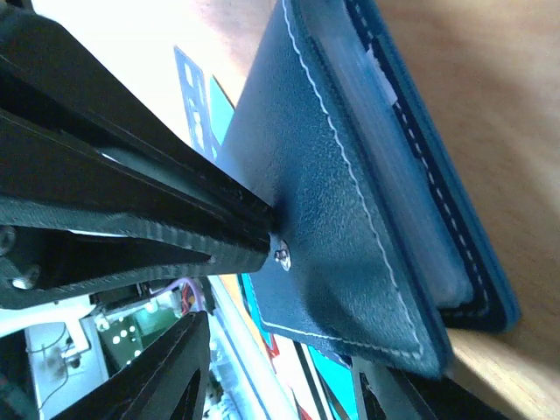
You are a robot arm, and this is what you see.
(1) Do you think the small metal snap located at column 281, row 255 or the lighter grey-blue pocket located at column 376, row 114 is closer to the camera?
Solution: lighter grey-blue pocket
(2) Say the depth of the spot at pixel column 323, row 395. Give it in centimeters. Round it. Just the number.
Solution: 16
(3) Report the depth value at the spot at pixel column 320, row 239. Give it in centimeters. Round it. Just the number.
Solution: 8
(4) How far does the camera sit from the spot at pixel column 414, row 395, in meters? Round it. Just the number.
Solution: 0.06
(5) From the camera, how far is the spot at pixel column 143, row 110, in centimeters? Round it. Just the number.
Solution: 9
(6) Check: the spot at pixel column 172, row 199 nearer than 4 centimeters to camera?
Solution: No.
